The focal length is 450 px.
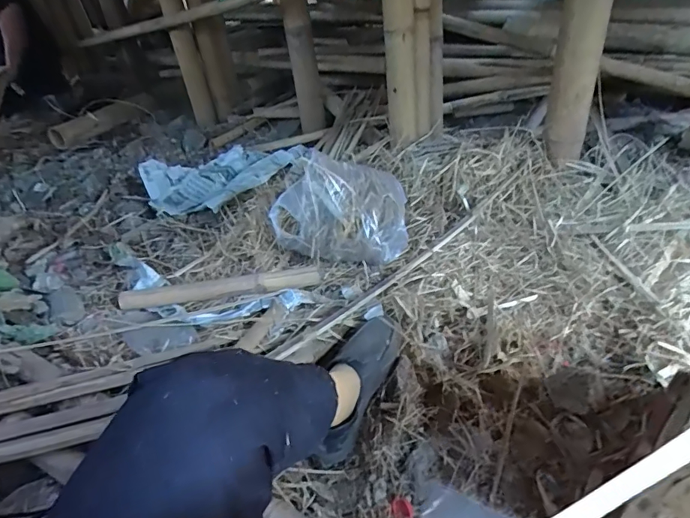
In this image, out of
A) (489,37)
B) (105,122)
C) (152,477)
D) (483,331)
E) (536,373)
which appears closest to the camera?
(152,477)

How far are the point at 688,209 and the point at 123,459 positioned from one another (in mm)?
1176

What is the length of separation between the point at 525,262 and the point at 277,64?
1.517 m

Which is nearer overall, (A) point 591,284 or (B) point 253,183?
(A) point 591,284

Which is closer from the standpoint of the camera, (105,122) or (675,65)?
(675,65)

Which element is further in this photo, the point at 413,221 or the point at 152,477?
the point at 413,221

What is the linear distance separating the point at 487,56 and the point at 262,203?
0.993 metres

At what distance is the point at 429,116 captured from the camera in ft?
4.754

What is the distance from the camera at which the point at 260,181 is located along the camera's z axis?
139.2 centimetres

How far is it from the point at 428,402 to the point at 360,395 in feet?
0.378

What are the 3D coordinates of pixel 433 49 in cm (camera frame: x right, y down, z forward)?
(26.4, -62.8, 134.8)

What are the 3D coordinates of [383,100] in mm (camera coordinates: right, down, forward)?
(149, -609, 1736)

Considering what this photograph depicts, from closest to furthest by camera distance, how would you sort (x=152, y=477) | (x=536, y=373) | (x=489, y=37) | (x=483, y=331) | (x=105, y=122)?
(x=152, y=477) → (x=536, y=373) → (x=483, y=331) → (x=489, y=37) → (x=105, y=122)

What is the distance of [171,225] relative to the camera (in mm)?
1296

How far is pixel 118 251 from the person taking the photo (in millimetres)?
1145

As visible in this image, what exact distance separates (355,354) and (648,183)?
816mm

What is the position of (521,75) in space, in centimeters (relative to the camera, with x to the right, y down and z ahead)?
(60.2, -62.5, 153.3)

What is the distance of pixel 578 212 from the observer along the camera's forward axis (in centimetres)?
106.3

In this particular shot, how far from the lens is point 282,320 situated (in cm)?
89.2

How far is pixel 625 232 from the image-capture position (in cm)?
97.7

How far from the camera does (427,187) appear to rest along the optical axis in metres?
1.182

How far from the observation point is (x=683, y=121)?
1437 mm

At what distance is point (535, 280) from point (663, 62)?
3.356ft
